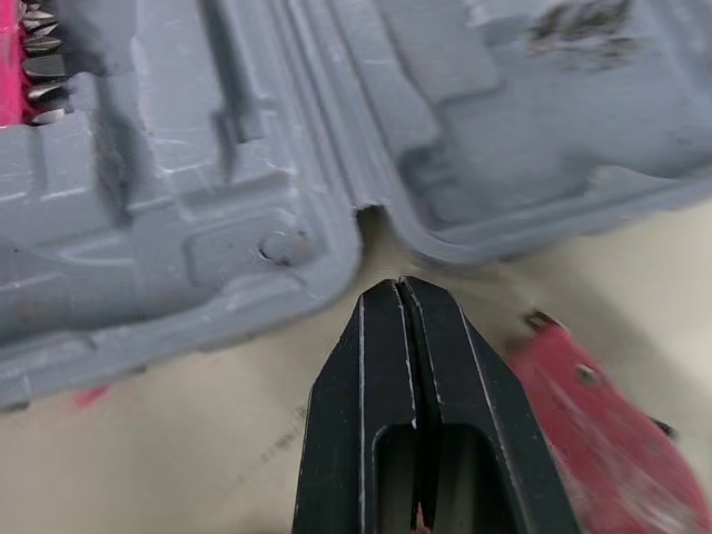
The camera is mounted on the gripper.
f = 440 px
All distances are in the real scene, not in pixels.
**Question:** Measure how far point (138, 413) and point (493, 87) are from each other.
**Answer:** 12.7cm.

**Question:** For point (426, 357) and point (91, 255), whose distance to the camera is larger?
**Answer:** Point (91, 255).

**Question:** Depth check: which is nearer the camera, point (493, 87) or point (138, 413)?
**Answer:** Point (138, 413).

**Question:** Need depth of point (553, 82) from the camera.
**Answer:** 12.7cm.

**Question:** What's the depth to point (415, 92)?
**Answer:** 11.6cm.

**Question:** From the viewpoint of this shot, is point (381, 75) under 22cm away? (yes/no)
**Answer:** Yes.

